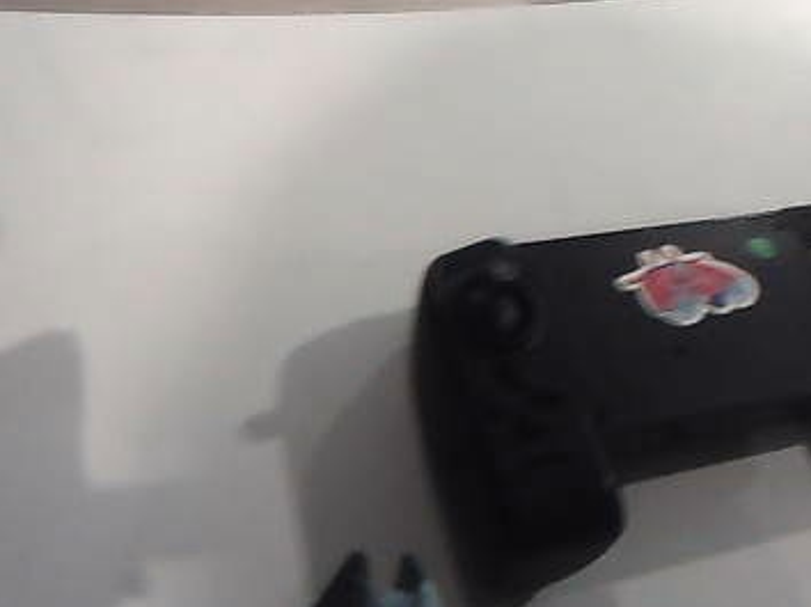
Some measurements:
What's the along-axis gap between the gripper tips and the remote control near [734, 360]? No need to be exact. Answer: That'd be 22cm.
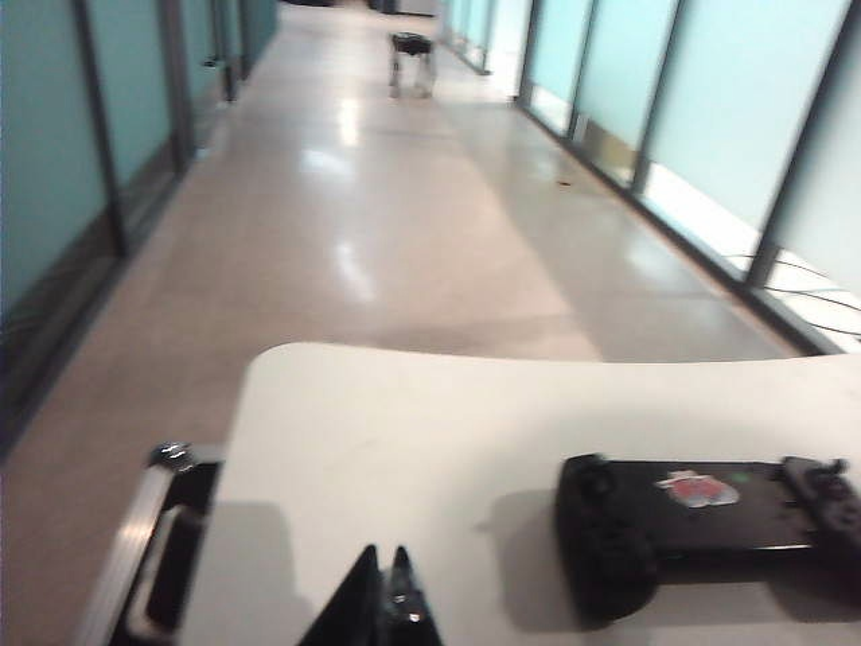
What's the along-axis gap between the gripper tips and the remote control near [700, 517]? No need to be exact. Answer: That'd be 23cm.
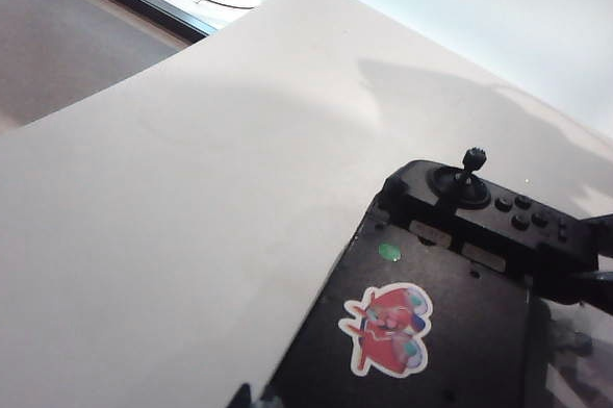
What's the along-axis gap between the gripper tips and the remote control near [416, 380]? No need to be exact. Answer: That'd be 5cm.
